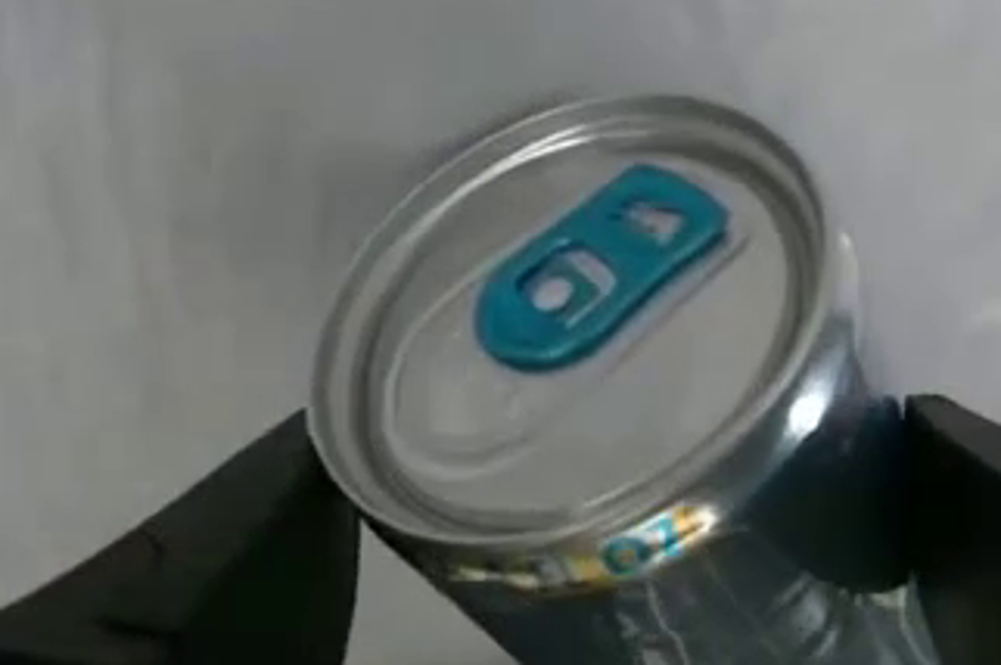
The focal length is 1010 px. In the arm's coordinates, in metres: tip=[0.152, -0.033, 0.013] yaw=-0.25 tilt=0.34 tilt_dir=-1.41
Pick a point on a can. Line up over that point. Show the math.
Can: at (601, 421)
Going straight down, the gripper lands at: (626, 460)
Error right in the image ≈ -0.007 m
Error up in the image ≈ 0.023 m
Image right, in the arm's axes = (cos(yaw), sin(yaw)) = (cos(-0.25), sin(-0.25)) = (0.969, -0.247)
Image up, in the arm's axes = (-sin(yaw), cos(yaw)) = (0.247, 0.969)
Move = error right × image right + error up × image up = -0.007 × (0.969, -0.247) + 0.023 × (0.247, 0.969) = (-0.001, 0.024) m
Target = tip + move = (0.152, -0.033) + (-0.001, 0.024) = (0.151, -0.009) m
Length of the move = √((-0.001)² + 0.024²) = 0.024 m
Lined up already (within 0.02 m)? 0.024 ≥ 0.02, so no
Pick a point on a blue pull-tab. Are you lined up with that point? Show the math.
Blue pull-tab: at (579, 278)
Going straight down, the gripper lands at: (626, 460)
Error right in the image ≈ -0.007 m
Error up in the image ≈ 0.027 m
Image right, in the arm's axes = (cos(yaw), sin(yaw)) = (cos(-0.25), sin(-0.25)) = (0.969, -0.247)
Image up, in the arm's axes = (-sin(yaw), cos(yaw)) = (0.247, 0.969)
Move = error right × image right + error up × image up = -0.007 × (0.969, -0.247) + 0.027 × (0.247, 0.969) = (0.000, 0.028) m
Target = tip + move = (0.152, -0.033) + (0.000, 0.028) = (0.152, -0.005) m
Length of the move = √(0.000² + 0.028²) = 0.028 m
Lined up (within 0.02 m)? 0.028 ≥ 0.02, so no
